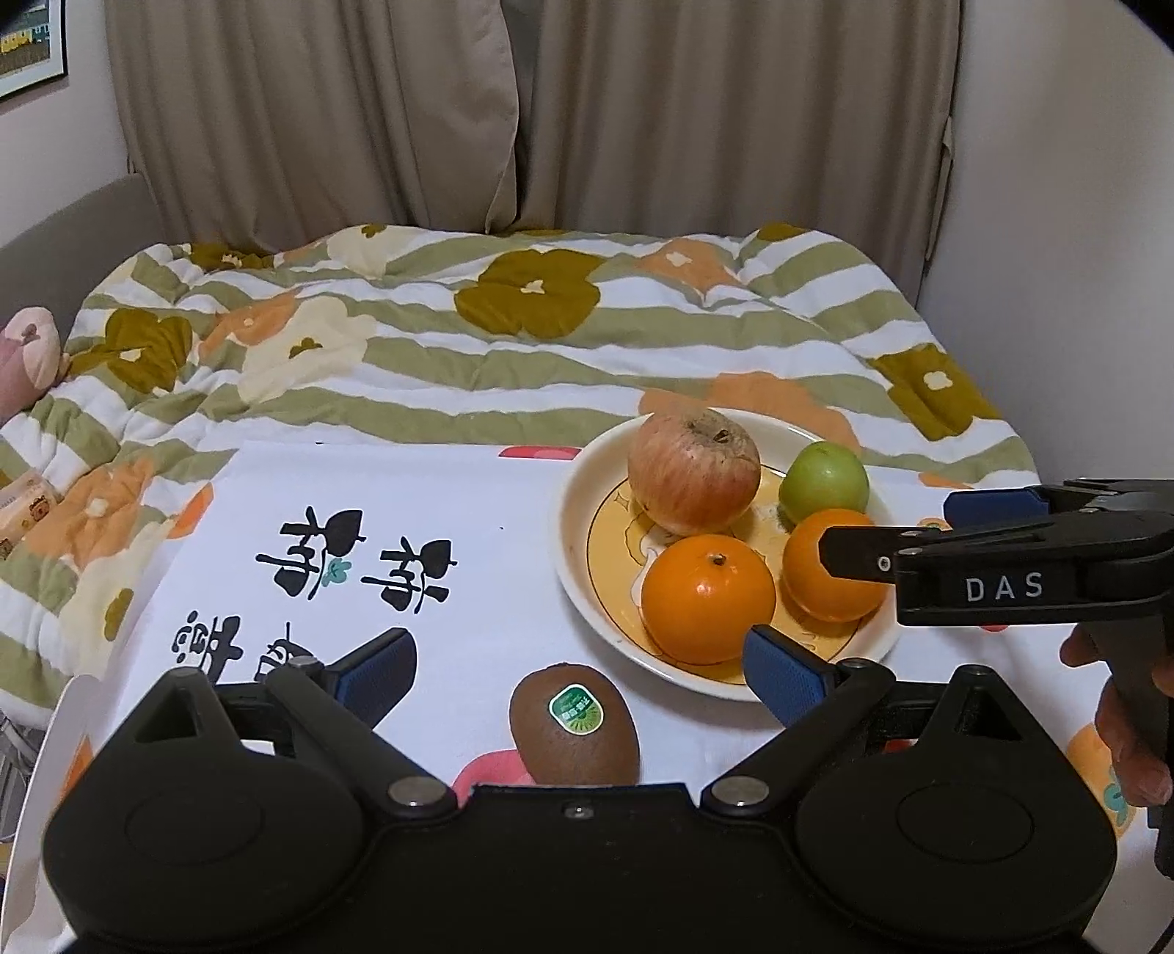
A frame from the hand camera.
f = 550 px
Real-world size check: is the red apple at (693, 470) or the green sticker larger?
Answer: red apple
Picture-wise, does getting the green sticker to the green apple at (824, 483) require moving it down or up?
Answer: up
The red apple at (693, 470) doesn't move. Which direction in the frame, up or down, does the green sticker have to travel to reach it?
Answer: up
Horizontally in the photo, is the path from the green sticker to the green apple at (824, 483) to the right or to the left?
Answer: right
The red apple at (693, 470) is the target. Which way does the white printed cloth at (409, 528) have to move in the image to reach it, right or left?
Answer: right
Within the camera frame, is the green sticker situated up or down from the white printed cloth at (409, 528)?
Answer: down
